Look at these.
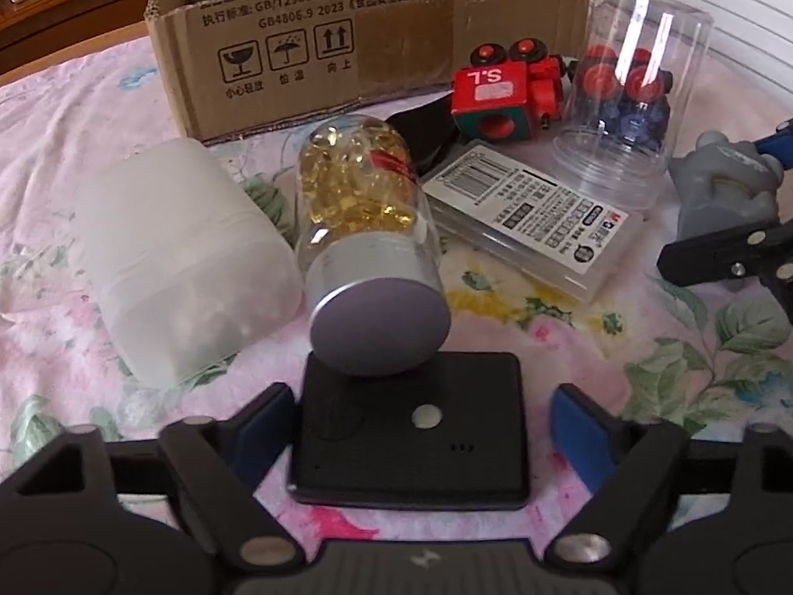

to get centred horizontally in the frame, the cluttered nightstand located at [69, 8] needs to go right.
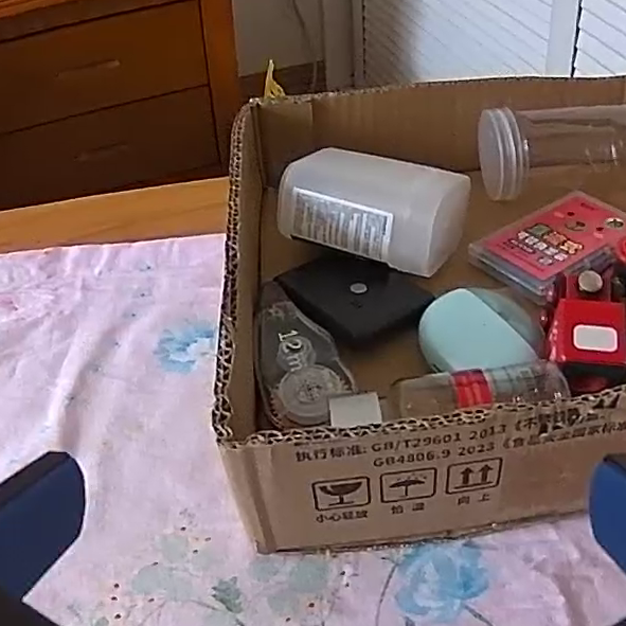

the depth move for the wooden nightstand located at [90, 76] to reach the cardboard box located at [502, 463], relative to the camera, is closer
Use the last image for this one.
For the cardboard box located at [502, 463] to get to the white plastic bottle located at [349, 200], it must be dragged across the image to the left.
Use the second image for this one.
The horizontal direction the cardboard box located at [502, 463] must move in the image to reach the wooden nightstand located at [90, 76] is left.
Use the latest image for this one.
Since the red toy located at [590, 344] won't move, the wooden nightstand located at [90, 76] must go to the right in the image to meet it.
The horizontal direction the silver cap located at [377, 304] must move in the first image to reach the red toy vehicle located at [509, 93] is right.
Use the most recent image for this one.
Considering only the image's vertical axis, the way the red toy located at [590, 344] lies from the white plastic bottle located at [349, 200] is down.
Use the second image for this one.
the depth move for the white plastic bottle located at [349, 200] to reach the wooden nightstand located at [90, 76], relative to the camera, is farther
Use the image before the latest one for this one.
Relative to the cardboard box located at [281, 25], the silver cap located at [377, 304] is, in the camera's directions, 6 cm to the right, 12 cm down and 10 cm back.
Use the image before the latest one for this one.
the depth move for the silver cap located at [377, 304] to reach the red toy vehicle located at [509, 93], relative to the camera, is farther
